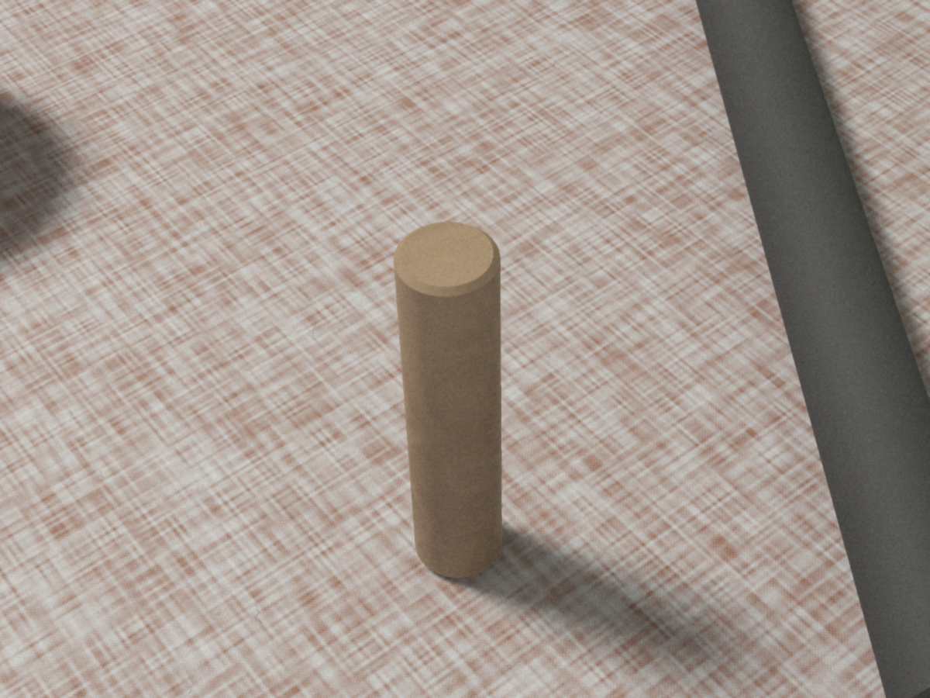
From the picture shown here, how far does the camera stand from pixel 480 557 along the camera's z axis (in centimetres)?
31.7

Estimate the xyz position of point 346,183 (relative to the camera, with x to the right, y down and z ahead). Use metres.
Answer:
(-0.031, -0.043, 0.405)

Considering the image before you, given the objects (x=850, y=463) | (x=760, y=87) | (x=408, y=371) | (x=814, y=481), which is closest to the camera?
(x=408, y=371)

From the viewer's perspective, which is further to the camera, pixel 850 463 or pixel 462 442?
pixel 850 463

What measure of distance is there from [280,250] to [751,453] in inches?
5.02

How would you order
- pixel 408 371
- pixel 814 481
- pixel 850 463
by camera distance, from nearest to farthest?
pixel 408 371 < pixel 850 463 < pixel 814 481

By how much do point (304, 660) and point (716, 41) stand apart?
0.668ft

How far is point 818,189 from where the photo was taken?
0.362 meters

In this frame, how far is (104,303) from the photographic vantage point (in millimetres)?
378

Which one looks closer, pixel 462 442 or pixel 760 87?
pixel 462 442

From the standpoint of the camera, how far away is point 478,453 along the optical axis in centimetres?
29.3

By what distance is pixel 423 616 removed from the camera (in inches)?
12.43

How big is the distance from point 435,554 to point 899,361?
0.346 feet

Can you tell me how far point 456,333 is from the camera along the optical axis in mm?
267

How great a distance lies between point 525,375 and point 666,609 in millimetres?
69

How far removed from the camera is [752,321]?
36.9 cm

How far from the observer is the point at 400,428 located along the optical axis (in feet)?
1.146

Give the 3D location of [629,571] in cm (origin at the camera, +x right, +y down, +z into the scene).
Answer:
(3.4, 4.6, 32.2)

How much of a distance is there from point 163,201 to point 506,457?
12.2 centimetres

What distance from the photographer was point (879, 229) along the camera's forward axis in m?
0.390

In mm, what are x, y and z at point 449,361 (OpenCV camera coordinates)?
(-3, 2, 272)

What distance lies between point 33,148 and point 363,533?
158 mm

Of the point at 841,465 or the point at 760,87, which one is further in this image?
the point at 760,87
